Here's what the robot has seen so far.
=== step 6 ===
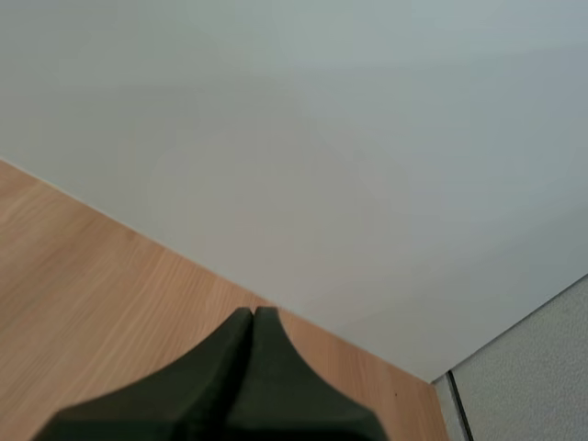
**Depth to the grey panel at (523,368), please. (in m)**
0.500 meters

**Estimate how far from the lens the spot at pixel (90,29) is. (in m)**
0.359 meters

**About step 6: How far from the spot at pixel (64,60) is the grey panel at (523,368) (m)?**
0.700 meters

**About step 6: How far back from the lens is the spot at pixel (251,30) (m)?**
0.345 meters

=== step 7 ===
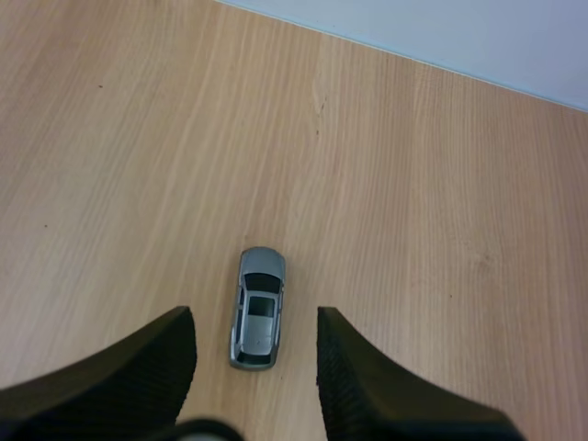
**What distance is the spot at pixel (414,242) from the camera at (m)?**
0.245 meters

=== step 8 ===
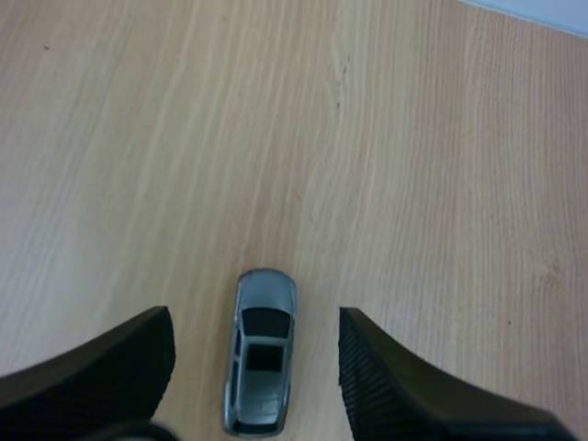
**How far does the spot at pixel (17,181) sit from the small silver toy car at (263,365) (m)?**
0.138 meters

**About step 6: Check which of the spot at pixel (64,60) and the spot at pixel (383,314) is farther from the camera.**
the spot at pixel (383,314)

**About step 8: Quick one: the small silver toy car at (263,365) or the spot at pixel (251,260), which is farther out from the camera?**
the spot at pixel (251,260)

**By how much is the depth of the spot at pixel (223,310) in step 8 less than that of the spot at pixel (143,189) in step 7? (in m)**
0.057 meters

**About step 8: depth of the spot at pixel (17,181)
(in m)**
0.160 meters

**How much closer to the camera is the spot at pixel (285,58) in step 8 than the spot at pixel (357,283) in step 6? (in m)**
0.312 meters

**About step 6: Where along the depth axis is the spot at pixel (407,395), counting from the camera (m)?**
0.560 meters

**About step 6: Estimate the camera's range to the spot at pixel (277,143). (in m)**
0.406 meters

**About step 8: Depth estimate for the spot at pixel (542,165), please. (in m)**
0.209 meters

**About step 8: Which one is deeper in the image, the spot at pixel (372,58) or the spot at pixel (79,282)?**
the spot at pixel (372,58)

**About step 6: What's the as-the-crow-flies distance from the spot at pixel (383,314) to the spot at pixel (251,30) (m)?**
0.416 meters

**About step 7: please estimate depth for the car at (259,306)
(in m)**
0.188 meters

